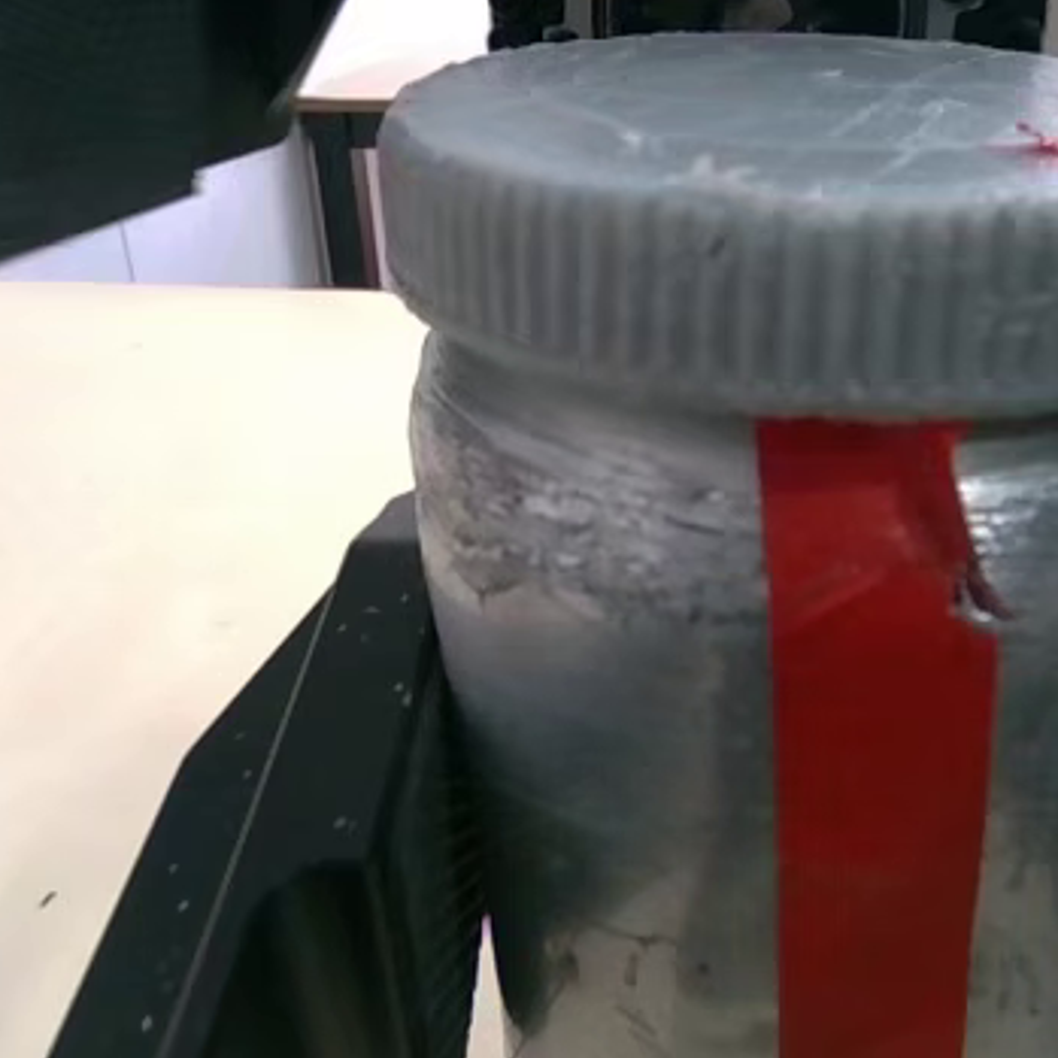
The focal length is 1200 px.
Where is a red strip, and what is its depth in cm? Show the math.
Position in the image: (880, 662)
Edges: (778, 790), (987, 784)
Size in pixels = √((987 − 778)² + (790 − 784)²) = 209 px
Physical size ≈ 1.0 cm
Depth = focal length × physical size / size in pixels = 1200 × 1.0 / 209 = 5.7 cm
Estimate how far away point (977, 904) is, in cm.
6.0
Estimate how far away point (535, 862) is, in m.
0.07
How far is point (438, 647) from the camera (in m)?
0.07
